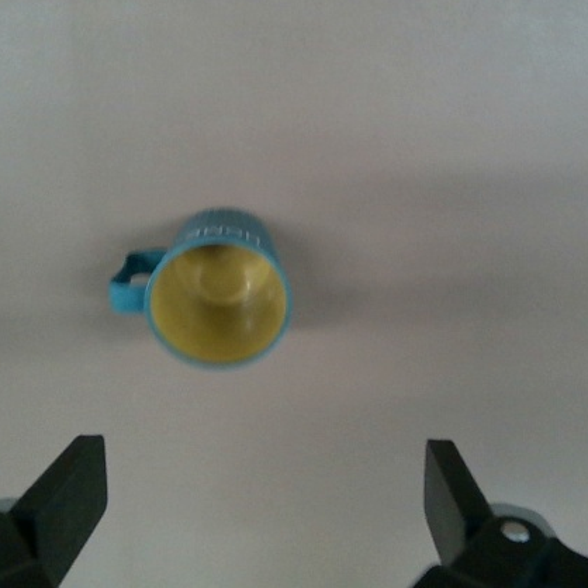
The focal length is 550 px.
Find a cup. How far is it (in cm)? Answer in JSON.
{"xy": [215, 300], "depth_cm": 41.1}
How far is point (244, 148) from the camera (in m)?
0.386
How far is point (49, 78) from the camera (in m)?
0.357
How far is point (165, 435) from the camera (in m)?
0.444
